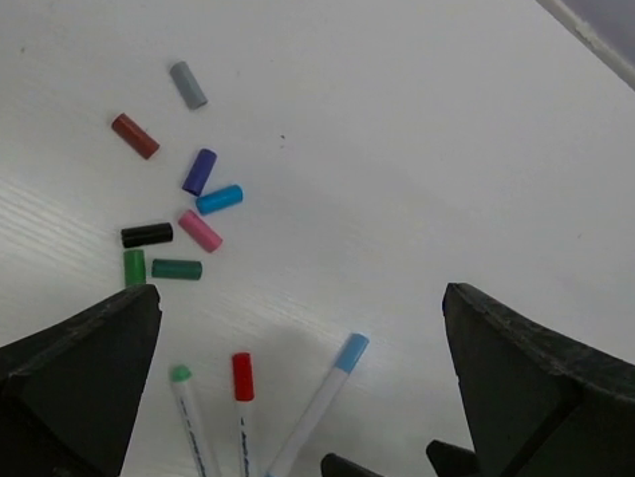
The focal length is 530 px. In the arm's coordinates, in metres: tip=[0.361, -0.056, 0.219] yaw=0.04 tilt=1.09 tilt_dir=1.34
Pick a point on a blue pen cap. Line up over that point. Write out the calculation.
Blue pen cap: pixel (229, 196)
Spot straight below the gripper: (165, 302)
Offset right in the picture ≈ 0.039 m
Offset up in the picture ≈ 0.071 m
Picture right, in the arm's axes = (cos(yaw), sin(yaw)) = (cos(0.04), sin(0.04)) = (0.999, 0.040)
Picture up, in the arm's axes = (-sin(yaw), cos(yaw)) = (-0.040, 0.999)
Move = offset right · picture right + offset up · picture up = 0.039 · (0.999, 0.040) + 0.071 · (-0.040, 0.999) = (0.036, 0.072) m
New position = tip + move = (0.361, -0.056) + (0.036, 0.072) = (0.397, 0.016) m
Length of the move = √(0.036² + 0.072²) = 0.080 m
Lined up already (within 0.02 m)? 0.080 ≥ 0.02, so no
